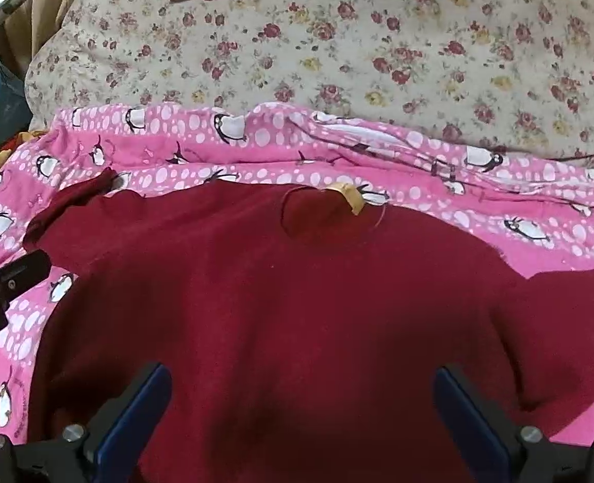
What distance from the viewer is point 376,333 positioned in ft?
0.636

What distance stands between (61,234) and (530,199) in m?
0.588

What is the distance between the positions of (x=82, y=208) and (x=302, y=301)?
341 millimetres

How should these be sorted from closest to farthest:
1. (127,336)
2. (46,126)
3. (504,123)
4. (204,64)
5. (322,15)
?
(127,336) → (504,123) → (322,15) → (204,64) → (46,126)

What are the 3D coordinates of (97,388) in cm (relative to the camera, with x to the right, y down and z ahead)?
(-13.4, 9.3, 16.2)

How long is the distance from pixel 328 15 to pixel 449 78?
0.186m

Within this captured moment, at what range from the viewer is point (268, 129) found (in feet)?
1.243

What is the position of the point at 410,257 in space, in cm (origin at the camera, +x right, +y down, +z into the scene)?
(9.1, 1.1, 24.2)

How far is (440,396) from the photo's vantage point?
0.310ft

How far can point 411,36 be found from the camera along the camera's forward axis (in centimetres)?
34.8

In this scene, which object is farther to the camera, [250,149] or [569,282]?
[250,149]

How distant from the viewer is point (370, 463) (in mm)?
132

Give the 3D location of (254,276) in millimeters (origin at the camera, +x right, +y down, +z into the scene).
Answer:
(-32, 27, 238)

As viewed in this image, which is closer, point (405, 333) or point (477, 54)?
point (405, 333)

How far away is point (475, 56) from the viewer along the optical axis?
0.323 metres

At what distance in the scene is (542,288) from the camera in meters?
0.147

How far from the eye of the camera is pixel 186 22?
410mm

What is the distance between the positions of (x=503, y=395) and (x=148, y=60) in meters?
0.657

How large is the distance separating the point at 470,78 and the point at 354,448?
0.418 metres

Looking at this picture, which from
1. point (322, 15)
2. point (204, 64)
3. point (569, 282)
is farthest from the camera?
point (204, 64)

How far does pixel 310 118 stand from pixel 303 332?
0.272 metres

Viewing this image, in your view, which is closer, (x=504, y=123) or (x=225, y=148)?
(x=504, y=123)

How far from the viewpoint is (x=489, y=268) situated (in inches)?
8.70
